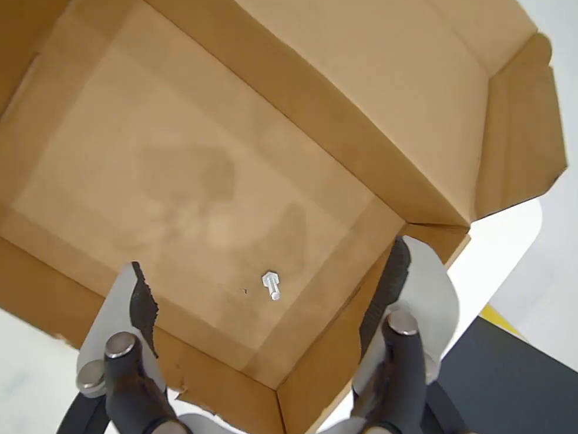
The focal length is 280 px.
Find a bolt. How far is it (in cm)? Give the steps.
Pixel: (270, 283)
Edges: (270, 270), (271, 299)
Size in the image = sqrt((271 - 270)**2 + (299 - 270)**2) = 29 px
Real size ~ 2.6 cm
Depth = focal length * real size / size in the image = 280 * 2.6 / 29 = 25.1 cm
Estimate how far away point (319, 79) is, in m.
0.157
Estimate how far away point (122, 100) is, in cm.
20.1
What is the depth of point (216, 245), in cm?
23.4
